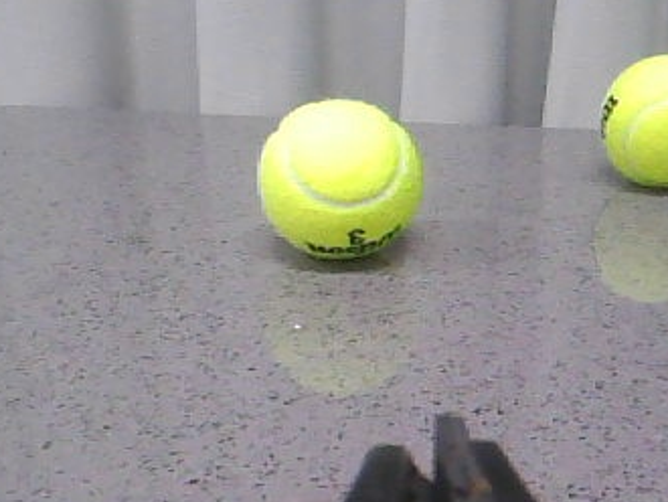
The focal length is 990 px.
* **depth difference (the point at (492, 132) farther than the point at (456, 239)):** 17.2 centimetres.
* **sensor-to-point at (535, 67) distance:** 61.5 centimetres.
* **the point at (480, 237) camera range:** 43.2 centimetres.
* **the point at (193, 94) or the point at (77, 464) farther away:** The point at (193, 94).
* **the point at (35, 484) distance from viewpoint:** 26.6 centimetres.
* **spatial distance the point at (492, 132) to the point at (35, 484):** 40.1 centimetres.
